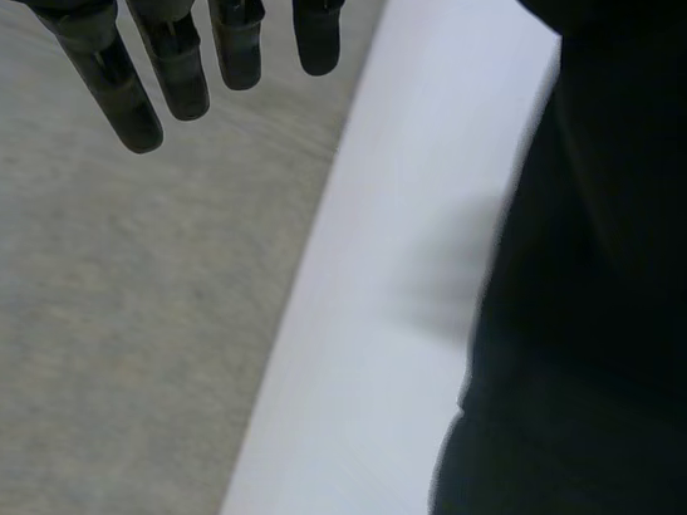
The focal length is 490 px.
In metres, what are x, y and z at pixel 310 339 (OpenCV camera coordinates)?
(-0.033, 0.083, 0.497)

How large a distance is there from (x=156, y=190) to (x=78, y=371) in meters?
0.207

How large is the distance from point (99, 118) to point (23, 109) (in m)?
0.070

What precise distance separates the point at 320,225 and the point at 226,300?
0.138m

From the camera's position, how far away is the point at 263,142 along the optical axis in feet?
1.877

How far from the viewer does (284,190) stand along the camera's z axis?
1.908ft

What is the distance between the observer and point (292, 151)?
1.916 feet

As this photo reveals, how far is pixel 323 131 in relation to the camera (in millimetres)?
598

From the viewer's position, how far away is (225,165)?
557 millimetres

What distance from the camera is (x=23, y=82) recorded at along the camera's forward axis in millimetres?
484

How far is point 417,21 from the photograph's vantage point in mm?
506

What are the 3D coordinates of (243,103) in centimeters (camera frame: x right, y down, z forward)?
(-11.5, -17.7, 56.3)

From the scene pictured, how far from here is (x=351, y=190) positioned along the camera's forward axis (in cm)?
53.4

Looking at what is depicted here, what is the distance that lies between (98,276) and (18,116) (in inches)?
7.01
